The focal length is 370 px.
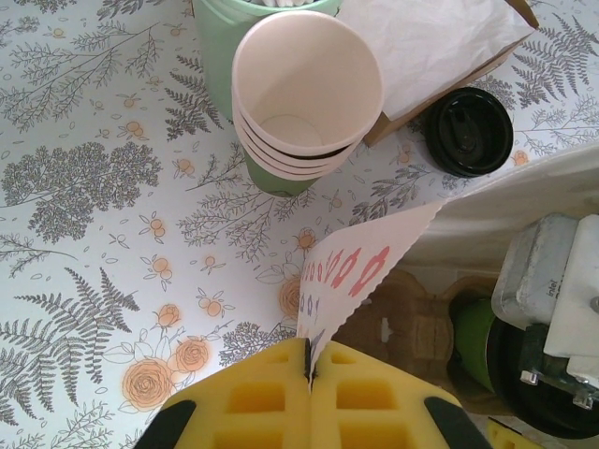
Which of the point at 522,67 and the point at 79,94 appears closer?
the point at 79,94

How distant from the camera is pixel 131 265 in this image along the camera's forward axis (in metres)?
0.32

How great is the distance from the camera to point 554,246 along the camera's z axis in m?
0.13

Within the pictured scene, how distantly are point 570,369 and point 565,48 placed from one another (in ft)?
1.60

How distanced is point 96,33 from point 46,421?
0.35 m

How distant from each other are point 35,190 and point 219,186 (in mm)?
159

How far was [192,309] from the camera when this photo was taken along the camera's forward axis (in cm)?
32.0

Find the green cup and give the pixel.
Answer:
(473,341)

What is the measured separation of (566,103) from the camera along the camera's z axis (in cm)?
43.0

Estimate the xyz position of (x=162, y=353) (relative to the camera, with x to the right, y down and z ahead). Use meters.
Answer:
(-0.120, 0.110, 0.310)

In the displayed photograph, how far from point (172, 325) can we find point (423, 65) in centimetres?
33.7

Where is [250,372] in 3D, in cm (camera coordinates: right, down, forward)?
(-1.1, 3.0, 7.4)

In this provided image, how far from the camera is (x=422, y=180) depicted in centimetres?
38.0

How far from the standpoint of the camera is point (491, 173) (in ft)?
1.30

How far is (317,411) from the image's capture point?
61mm

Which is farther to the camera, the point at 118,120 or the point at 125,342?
the point at 118,120

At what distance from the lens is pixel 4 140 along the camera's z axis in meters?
0.32

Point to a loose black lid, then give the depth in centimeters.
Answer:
[468, 131], 38.0 centimeters

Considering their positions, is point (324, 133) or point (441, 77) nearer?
point (324, 133)
